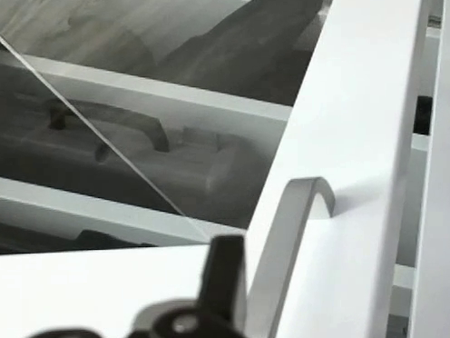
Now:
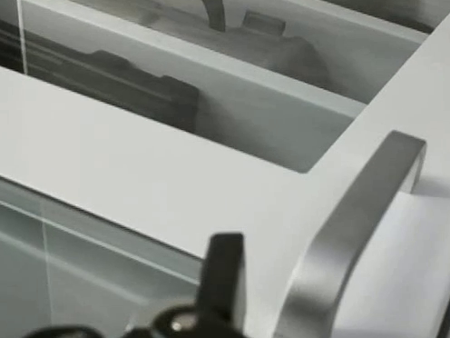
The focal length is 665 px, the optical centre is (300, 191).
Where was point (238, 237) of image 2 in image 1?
on the gripper
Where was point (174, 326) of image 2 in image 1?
on the gripper
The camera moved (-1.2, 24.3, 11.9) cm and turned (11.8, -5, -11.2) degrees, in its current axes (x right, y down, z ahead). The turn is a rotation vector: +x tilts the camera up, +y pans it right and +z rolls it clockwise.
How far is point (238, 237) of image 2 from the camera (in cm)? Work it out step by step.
Match in image 1: it moves with the camera, so can't triangulate
Depth ≈ 15.1 cm
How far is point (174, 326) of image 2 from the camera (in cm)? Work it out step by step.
Match in image 1: it moves with the camera, so can't triangulate
Depth ≈ 11.3 cm
